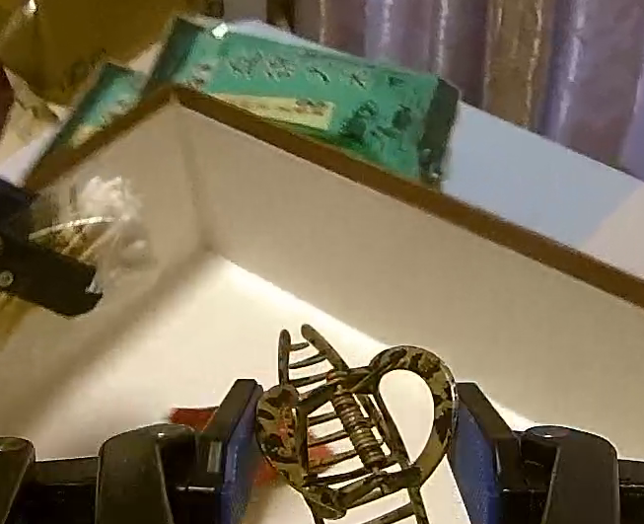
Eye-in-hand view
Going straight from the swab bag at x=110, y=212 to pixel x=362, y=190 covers 124 mm.
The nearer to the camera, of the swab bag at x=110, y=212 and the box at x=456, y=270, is the swab bag.
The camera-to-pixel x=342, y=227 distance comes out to 341 mm.
